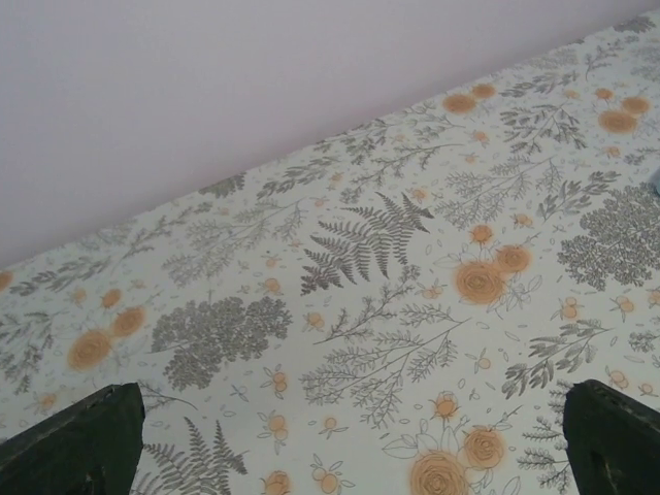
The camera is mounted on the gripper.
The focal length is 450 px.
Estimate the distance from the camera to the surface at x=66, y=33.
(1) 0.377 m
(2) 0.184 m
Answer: 1
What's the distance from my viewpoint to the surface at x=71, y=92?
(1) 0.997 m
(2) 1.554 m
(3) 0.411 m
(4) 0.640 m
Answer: 3
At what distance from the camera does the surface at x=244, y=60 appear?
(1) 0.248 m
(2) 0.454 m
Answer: 2
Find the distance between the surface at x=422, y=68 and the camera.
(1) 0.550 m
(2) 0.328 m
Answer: 1
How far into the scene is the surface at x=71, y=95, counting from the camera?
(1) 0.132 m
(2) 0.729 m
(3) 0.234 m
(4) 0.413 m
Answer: 4
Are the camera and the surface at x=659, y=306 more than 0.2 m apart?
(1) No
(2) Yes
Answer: 2
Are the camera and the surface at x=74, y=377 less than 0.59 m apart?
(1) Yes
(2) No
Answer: 1
